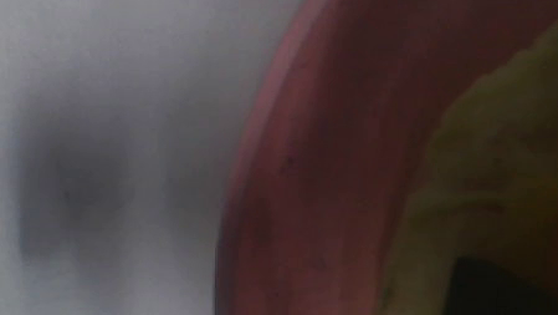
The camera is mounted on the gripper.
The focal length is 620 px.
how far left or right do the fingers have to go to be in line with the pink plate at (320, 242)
21 millimetres to the right

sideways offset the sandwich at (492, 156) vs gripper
52 millimetres to the right

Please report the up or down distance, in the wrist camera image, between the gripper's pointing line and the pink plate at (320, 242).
8 millimetres up

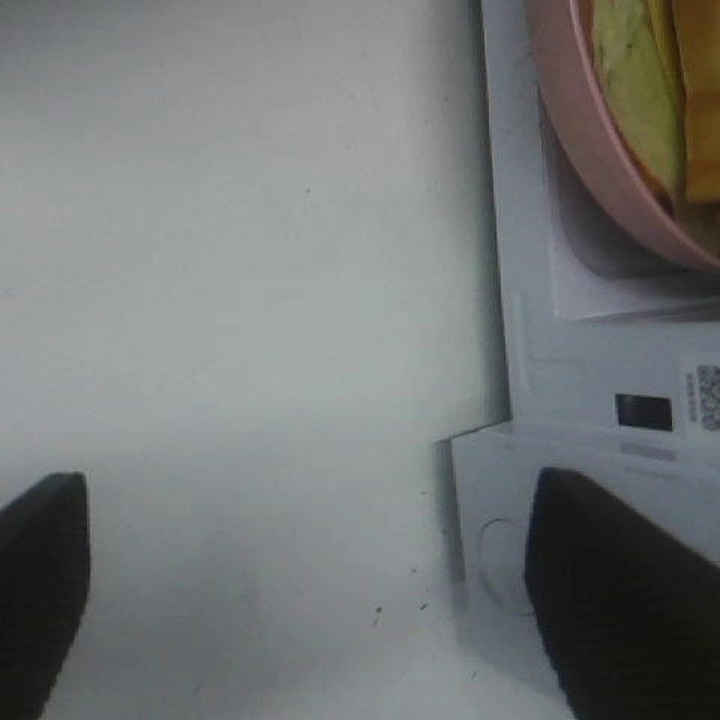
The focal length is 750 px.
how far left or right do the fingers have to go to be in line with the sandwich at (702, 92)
143 millimetres to the right

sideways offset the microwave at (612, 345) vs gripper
101 millimetres to the right

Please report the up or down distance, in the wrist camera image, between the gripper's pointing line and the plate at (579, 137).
42 millimetres up

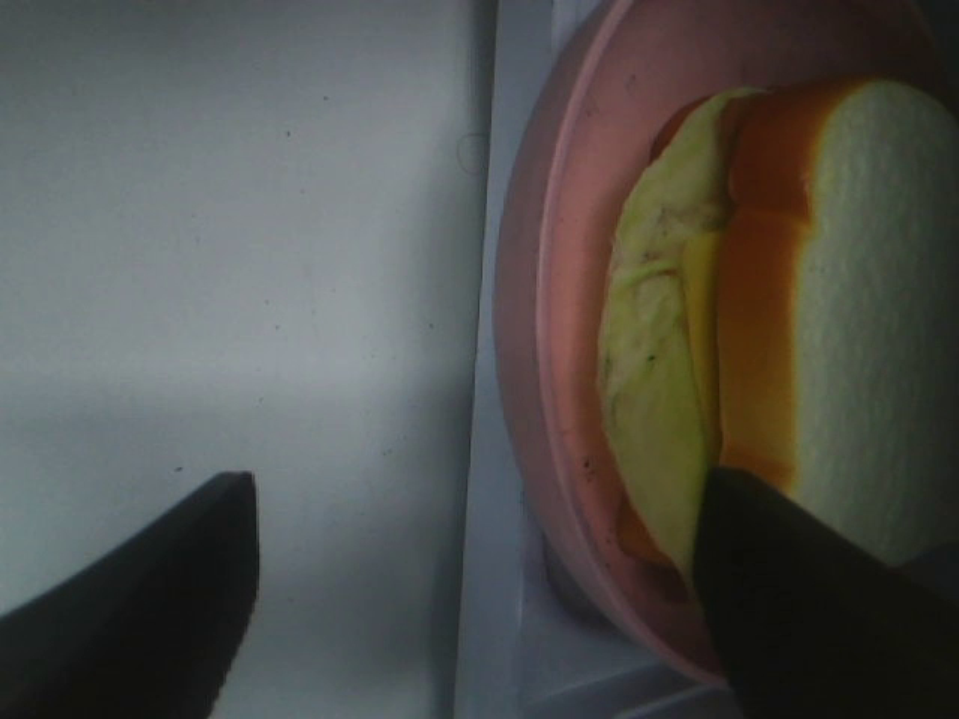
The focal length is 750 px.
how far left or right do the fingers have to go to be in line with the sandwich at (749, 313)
74 millimetres to the right

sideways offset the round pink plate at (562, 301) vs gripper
24 millimetres to the right

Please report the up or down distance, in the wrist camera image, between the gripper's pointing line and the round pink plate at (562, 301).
8 millimetres up

